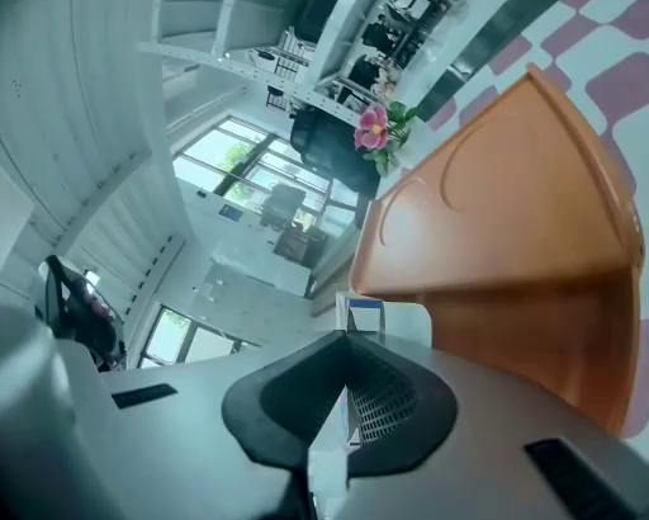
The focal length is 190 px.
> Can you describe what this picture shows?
A wide-angle, sideways view of a bright room with large windows, with a black gripper in front, an orange bin on a pink and white patterned surface, and a pink flower nearby.
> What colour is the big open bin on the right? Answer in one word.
Orange
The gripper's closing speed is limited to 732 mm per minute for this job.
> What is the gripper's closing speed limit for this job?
The closing speed limit is 732 mm per minute.
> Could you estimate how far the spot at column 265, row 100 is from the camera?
450 centimetres.
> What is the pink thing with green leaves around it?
It is a flower, either real or artificial.
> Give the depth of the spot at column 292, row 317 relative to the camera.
300 centimetres.
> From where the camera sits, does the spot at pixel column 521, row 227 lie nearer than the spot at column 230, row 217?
Yep.
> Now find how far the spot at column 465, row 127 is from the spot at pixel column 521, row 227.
11 centimetres.
